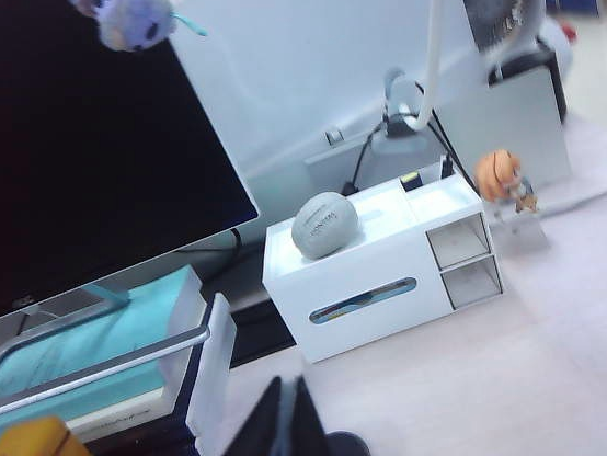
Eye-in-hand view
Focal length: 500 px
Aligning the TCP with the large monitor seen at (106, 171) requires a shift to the left.
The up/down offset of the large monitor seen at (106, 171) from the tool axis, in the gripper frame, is 6 inches down.
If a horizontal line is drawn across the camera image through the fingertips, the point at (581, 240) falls above it.
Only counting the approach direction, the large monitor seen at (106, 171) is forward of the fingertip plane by 14 inches.
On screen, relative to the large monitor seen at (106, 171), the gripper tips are lower.
